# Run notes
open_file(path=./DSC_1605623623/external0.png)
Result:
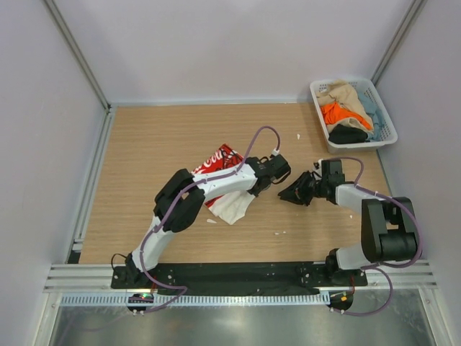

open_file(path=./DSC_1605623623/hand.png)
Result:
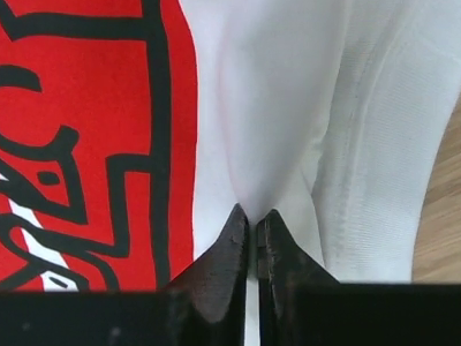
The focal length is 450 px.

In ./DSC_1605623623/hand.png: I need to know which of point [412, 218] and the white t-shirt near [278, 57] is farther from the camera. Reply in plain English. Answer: The more distant is point [412, 218].
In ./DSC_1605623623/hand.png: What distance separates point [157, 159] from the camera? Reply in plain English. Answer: 16.4 cm.
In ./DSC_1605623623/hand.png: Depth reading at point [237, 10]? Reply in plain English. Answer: It's about 12.5 cm away.
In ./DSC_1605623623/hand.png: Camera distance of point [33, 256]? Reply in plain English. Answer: About 21.2 cm from the camera.
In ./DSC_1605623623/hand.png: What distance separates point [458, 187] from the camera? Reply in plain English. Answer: I'd estimate 13.9 cm.
